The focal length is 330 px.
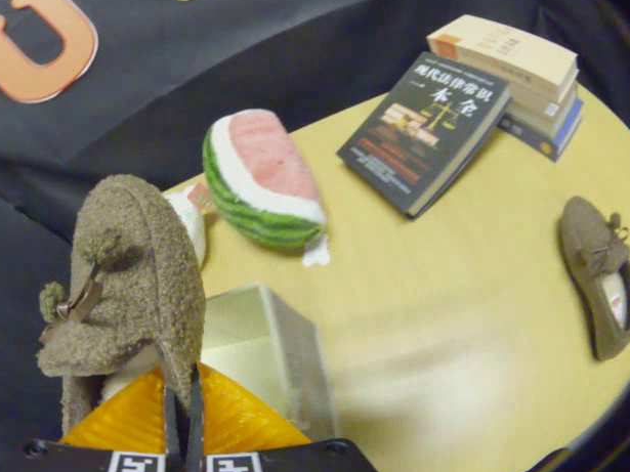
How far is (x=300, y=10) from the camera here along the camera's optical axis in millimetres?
527

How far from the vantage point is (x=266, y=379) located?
384 millimetres

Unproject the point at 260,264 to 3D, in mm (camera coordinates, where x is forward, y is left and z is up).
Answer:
(518, 85, -52)

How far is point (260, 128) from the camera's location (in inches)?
19.34

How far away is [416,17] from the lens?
0.594 metres

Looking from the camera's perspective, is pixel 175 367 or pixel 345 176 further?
pixel 345 176

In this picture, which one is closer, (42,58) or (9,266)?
(42,58)

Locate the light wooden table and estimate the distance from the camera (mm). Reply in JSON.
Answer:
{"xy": [454, 295], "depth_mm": 388}

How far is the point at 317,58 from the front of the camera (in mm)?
624

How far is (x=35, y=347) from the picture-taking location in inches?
25.31

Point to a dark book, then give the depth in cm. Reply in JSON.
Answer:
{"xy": [423, 132], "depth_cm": 45.8}

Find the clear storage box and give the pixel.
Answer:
[285,347]

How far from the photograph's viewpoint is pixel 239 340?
16.41 inches

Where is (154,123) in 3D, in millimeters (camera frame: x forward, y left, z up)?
(625, 339, 289)

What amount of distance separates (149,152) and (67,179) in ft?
0.816

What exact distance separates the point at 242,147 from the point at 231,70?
287 millimetres

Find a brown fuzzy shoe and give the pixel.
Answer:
(131, 286)

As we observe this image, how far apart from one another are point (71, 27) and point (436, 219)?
78.0 cm

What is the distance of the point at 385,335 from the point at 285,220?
0.697 feet

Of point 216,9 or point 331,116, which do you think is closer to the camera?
point 216,9

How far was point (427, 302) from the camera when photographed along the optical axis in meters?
0.396

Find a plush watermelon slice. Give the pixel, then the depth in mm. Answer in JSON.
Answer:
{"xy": [264, 179], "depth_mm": 431}
